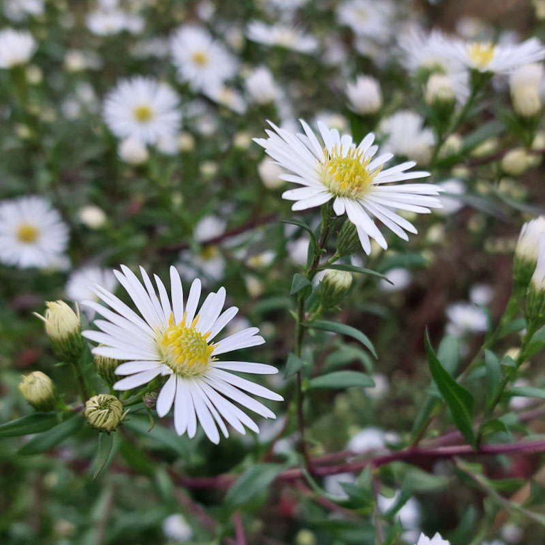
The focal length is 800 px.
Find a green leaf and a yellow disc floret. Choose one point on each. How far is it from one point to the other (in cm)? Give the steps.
Green leaf: at (453, 395), depth ≈ 10.1 cm
Yellow disc floret: at (185, 348), depth ≈ 9.6 cm
Gap across the image ≈ 3.4 cm
Depth gap = 10.1 − 9.6 = 0.5 cm
Straight-line distance = √(gap across the image² + depth gap²) = √(3.4² + 0.5²) = 3.4 cm
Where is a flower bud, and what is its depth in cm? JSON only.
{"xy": [63, 330], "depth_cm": 9.8}
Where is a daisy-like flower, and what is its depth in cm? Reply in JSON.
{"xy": [180, 353], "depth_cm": 9.5}
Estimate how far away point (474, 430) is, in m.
0.107
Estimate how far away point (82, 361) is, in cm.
10.1
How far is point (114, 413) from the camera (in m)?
0.091
